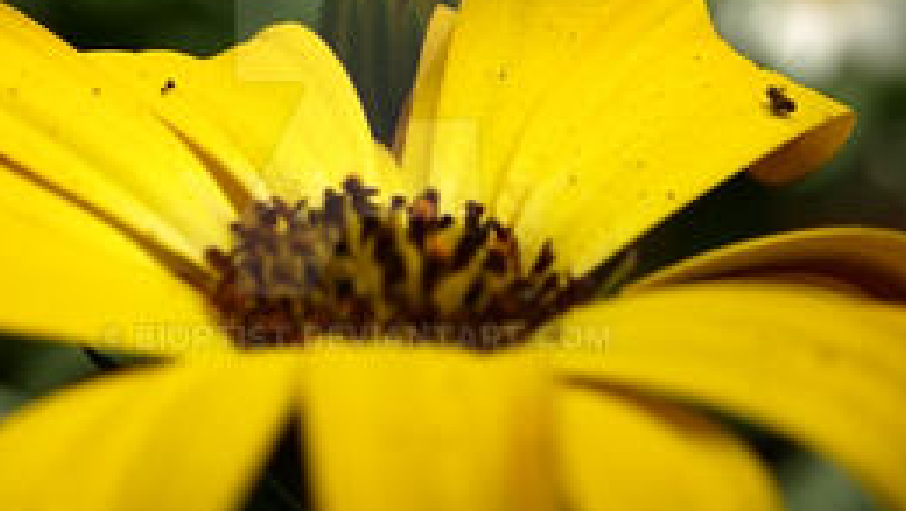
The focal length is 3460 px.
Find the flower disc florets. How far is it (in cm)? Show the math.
Pixel: (383, 271)
Edges: (208, 264), (592, 281)
Size in the image = √((592 − 208)² + (281 − 264)²) = 384 px
Actual size ≈ 1.7 cm
Depth = focal length × actual size ÷ size in the image = 3460 × 1.7 ÷ 384 = 15.3 cm
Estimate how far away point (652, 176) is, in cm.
15.7
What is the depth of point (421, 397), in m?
0.130
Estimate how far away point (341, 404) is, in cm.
13.0
